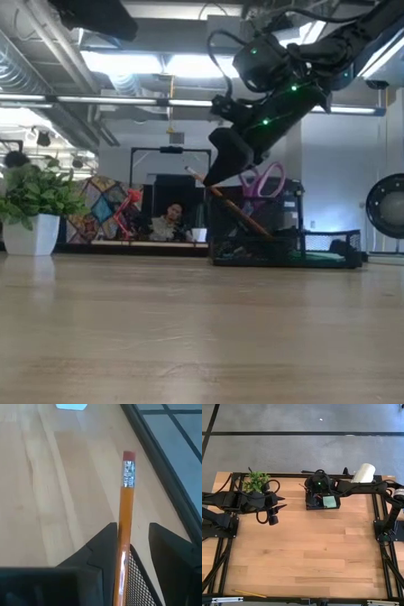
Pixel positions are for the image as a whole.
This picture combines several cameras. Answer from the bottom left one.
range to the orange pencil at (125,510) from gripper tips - 0.7 inches
